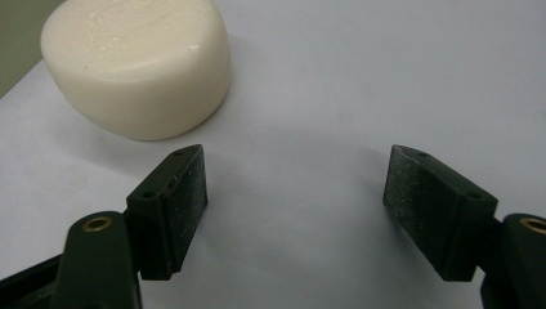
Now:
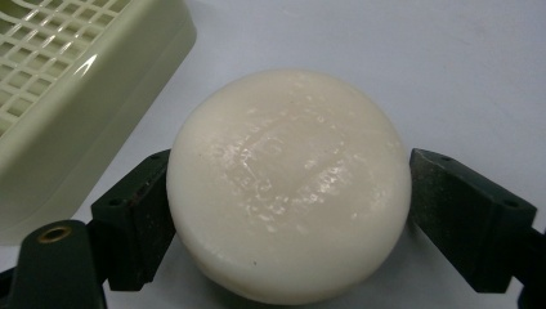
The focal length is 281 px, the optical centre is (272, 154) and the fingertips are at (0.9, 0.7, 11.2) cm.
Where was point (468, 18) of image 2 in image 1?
out of view
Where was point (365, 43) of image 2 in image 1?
out of view
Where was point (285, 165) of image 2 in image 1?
[124, 19]
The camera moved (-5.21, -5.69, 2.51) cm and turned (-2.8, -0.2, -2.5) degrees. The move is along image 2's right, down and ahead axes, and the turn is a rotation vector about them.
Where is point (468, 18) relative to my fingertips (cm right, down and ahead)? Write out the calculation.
Same point in image 1: out of view, so can't triangulate
Depth by eye ~ 14.8 cm
Right of the camera = (x - centre x) * depth / focal length = (468 - 272) * 14.8 / 281 = 10.3 cm
Down from the camera = (y - centre y) * depth / focal length = (18 - 154) * 14.8 / 281 = -7.2 cm
From the fingertips = (right, down, depth) - fingertips = (10.3, -7.2, 14.8) - (0.9, 0.7, 11.2) = (9.4, -7.9, 3.6) cm
Between the fingers? no
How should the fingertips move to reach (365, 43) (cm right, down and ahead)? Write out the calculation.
Same point in image 1: out of view, so can't triangulate
Depth by eye ~ 13.9 cm
Right of the camera = (x - centre x) * depth / focal length = (365 - 272) * 13.9 / 281 = 4.6 cm
Down from the camera = (y - centre y) * depth / focal length = (43 - 154) * 13.9 / 281 = -5.5 cm
From the fingertips = (right, down, depth) - fingertips = (4.6, -5.5, 13.9) - (0.9, 0.7, 11.2) = (3.7, -6.2, 2.7) cm
Between the fingers? no
